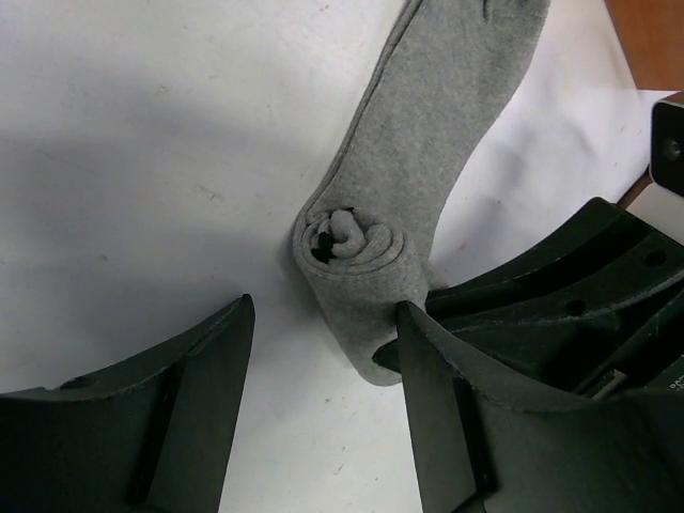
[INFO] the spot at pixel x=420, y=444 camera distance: 4.2 in.
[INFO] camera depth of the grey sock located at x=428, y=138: 7.5 in.
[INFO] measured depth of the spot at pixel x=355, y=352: 6.8 in.
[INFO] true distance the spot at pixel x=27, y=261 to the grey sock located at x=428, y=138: 6.2 in.
